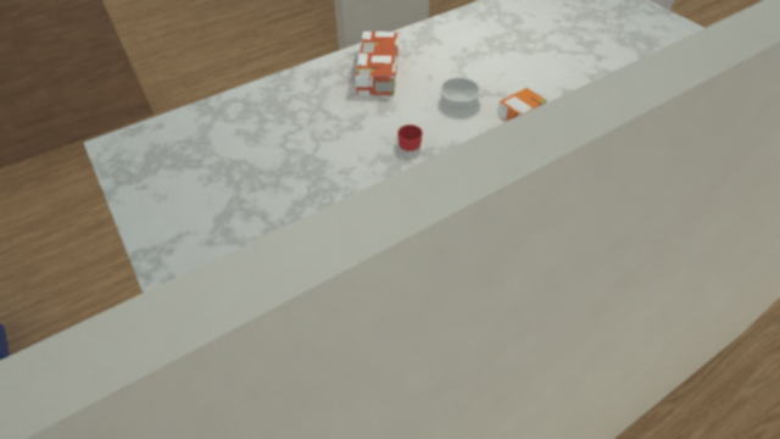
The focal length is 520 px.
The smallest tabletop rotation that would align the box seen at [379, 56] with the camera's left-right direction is 86°.
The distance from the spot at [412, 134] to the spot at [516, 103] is 22.6 centimetres.
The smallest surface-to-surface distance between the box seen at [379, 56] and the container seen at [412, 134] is 13.6 centimetres.
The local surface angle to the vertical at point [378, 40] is 90°.
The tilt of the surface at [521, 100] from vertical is 90°.
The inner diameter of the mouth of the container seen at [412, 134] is 4.5 centimetres.
